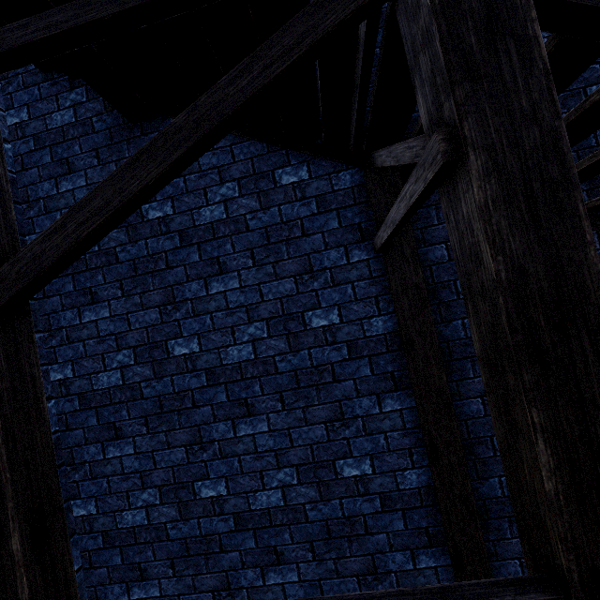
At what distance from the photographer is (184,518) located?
314 cm

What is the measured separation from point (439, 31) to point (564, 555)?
6.01 ft

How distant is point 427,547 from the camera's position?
2857 millimetres

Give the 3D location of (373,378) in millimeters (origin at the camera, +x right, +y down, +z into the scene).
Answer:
(723, 770, 2949)

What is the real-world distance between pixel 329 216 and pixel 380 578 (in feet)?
11.7

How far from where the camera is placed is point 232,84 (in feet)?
3.90

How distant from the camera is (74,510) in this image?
329cm

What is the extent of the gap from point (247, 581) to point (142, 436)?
5.99ft

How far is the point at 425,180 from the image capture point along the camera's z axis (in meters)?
1.28

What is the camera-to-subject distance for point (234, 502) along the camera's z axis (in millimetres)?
3086

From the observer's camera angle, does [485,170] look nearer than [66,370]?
Yes

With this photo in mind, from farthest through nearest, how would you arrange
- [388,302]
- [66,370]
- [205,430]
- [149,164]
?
1. [66,370]
2. [205,430]
3. [388,302]
4. [149,164]

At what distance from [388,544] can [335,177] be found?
11.9 feet

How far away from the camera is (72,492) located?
10.8 feet

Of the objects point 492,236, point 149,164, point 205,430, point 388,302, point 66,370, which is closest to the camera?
point 492,236

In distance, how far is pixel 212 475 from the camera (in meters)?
3.12

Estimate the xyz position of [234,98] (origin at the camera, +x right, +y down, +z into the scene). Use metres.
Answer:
(-0.26, -0.80, 1.19)

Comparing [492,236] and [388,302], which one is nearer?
[492,236]

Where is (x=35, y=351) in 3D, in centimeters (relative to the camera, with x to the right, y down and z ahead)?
(-125, 24, 142)

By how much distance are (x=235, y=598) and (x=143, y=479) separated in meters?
1.52

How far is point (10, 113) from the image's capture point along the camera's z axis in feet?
11.5

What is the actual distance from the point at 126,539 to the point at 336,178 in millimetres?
4404

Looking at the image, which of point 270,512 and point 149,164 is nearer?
point 149,164
